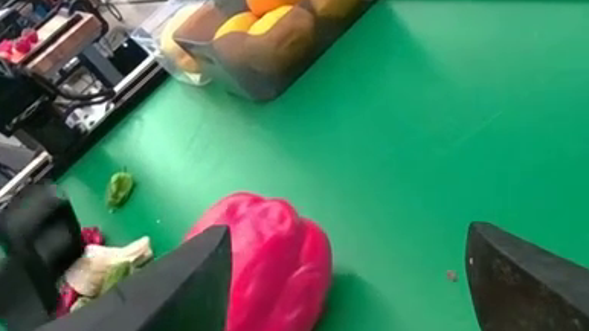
- Which way must you shift to be aligned with the red pepper at (281, 247): left or right?
- left
- What depth does the camera see the red pepper at (281, 247) at? (in meters)
- 0.244 metres
